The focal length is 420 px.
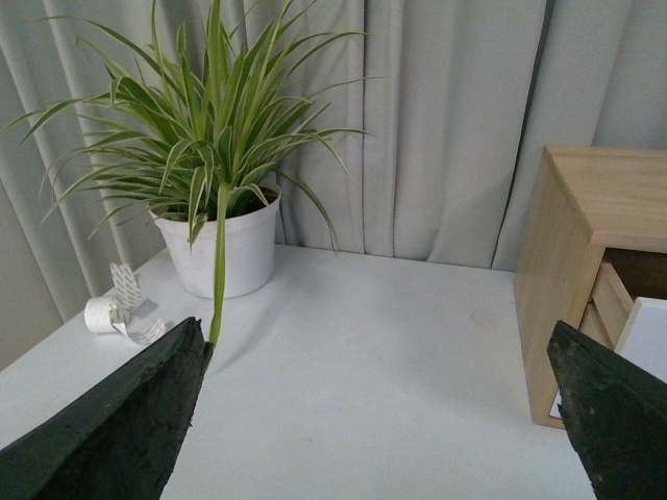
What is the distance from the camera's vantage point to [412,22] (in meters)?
0.53

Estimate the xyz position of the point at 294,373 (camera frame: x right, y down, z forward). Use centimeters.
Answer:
(-4.6, 14.1, 49.9)

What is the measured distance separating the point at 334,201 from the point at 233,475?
0.45 metres

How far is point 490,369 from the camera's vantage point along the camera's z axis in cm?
49.4

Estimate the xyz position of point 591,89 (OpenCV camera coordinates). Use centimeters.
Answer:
(31.9, -20.6, 50.9)

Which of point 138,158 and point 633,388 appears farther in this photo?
point 138,158

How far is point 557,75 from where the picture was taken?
51.3cm

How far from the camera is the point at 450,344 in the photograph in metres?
0.54

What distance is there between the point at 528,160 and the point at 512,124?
0.191ft

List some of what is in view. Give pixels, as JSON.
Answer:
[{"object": "plant", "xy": [213, 198]}]

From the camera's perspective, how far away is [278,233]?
791 mm

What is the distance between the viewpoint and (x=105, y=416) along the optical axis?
65 mm

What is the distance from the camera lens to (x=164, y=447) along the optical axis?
0.274 feet

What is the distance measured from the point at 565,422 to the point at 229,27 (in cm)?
63.3

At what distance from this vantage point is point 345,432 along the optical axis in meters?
0.42

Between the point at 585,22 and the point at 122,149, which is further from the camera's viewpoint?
the point at 122,149

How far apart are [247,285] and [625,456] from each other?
0.59 meters

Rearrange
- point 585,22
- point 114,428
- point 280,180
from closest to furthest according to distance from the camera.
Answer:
point 114,428, point 585,22, point 280,180
